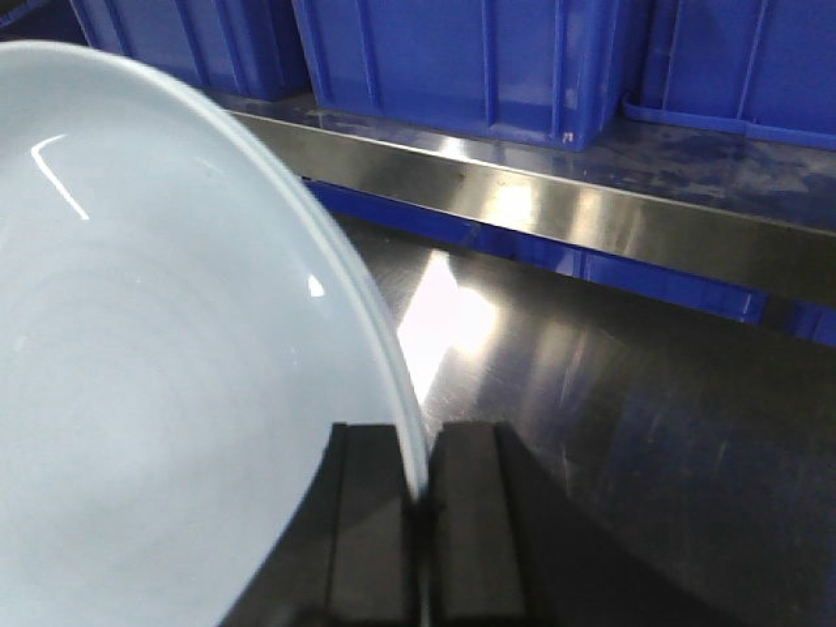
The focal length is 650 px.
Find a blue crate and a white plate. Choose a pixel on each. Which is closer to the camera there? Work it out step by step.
Blue crate: at (517, 71), depth ≈ 56.1 cm
White plate: at (192, 319), depth ≈ 14.3 cm
Depths: 14.3 < 56.1
Answer: white plate
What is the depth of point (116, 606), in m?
0.146
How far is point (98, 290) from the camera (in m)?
0.150
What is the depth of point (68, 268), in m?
0.150
